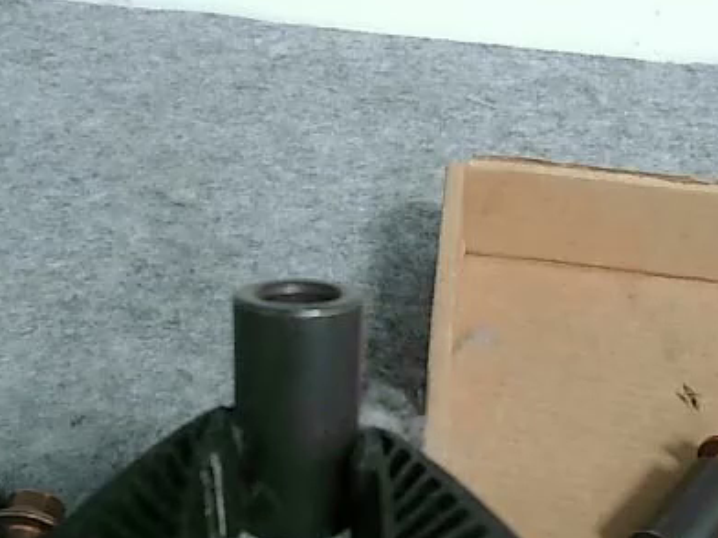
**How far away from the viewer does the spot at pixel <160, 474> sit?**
4.2 in, roughly.

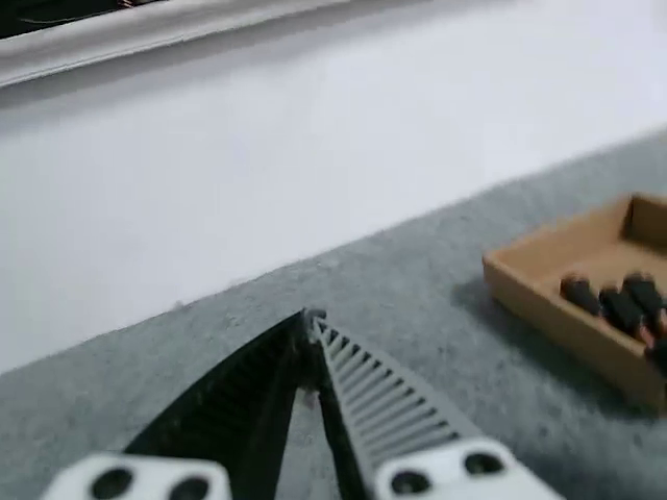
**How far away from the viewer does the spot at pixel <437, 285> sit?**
16.5 in, roughly.

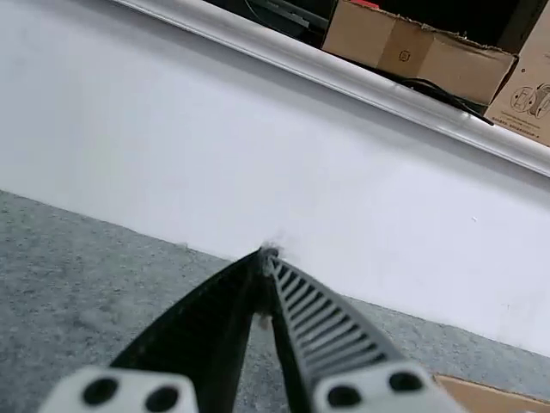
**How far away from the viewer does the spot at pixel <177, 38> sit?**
16.2 in, roughly.

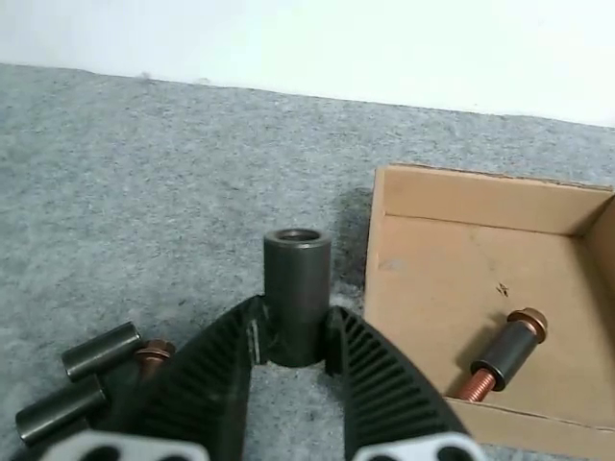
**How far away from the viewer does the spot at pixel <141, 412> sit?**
3.1 in, roughly.

